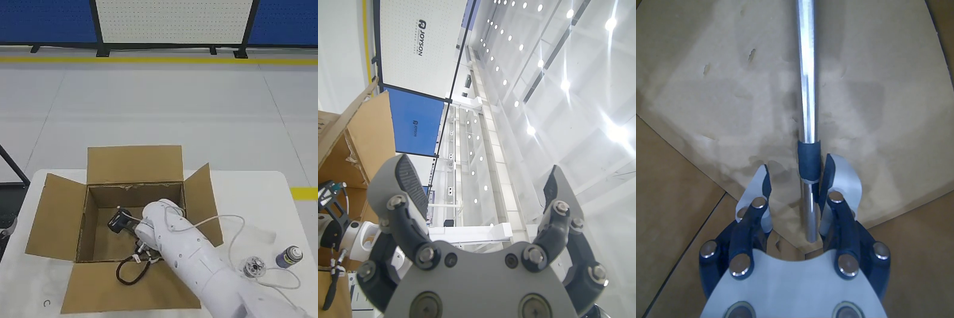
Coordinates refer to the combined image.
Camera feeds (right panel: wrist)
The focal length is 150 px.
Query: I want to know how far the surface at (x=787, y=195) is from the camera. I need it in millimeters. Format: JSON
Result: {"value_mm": 154}
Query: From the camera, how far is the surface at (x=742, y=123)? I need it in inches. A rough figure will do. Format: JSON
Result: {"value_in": 5}
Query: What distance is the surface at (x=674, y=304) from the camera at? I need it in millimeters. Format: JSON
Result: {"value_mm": 76}
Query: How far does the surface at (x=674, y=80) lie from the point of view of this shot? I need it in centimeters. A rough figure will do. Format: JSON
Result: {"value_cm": 11}
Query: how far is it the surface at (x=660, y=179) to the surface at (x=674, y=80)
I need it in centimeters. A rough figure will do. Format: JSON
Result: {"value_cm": 8}
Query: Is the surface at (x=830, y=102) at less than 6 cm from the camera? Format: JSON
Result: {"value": false}
